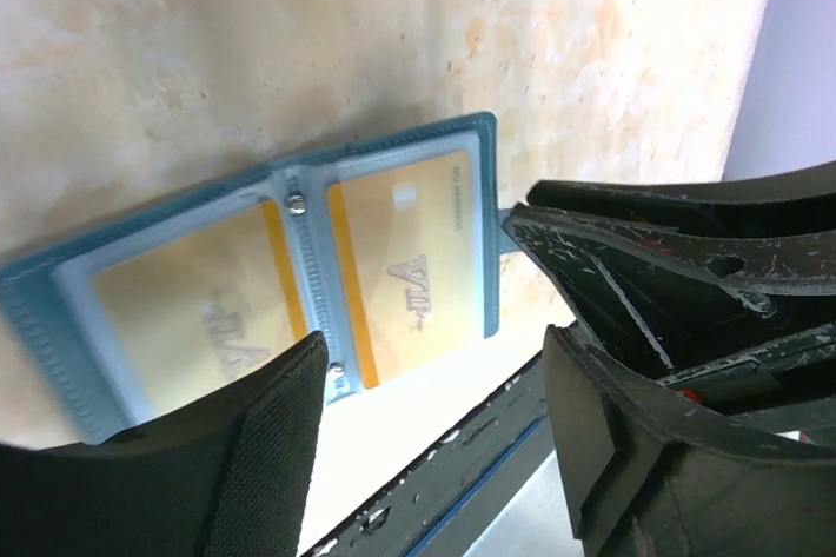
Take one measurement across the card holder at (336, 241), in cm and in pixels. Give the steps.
Real size ≈ 14.9 cm
Edge pixels: (34, 358), (497, 226)
Apparent size = √((497 - 34)² + (358 - 226)²) = 481 px
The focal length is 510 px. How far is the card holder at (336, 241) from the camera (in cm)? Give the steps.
Distance = focal length × real size / apparent size = 510 × 14.9 / 481 = 15.8 cm
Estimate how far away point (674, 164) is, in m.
0.470
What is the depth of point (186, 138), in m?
0.136
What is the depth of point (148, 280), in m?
0.132
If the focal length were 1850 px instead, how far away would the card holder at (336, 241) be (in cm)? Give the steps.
Distance = focal length × real size / apparent size = 1850 × 14.9 / 481 = 57.3 cm
